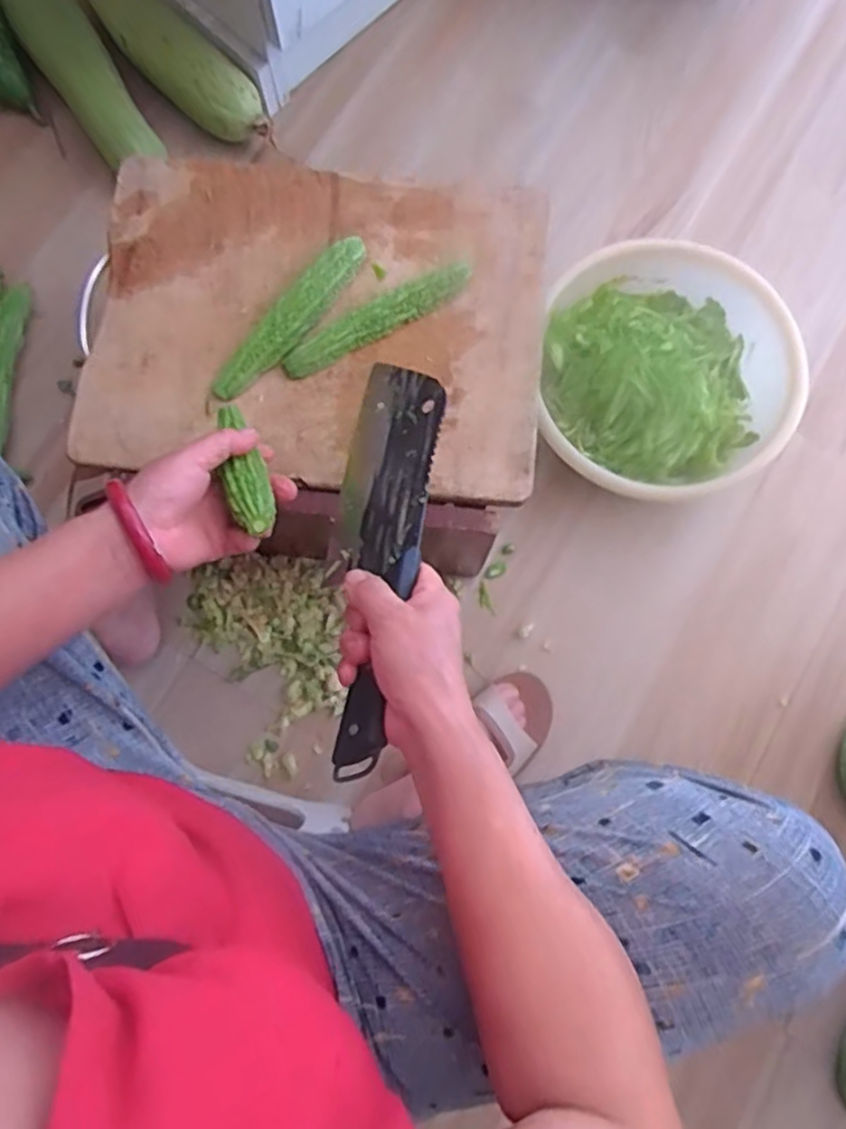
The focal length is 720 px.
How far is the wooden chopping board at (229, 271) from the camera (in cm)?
63.9
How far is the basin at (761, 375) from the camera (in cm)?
81.3
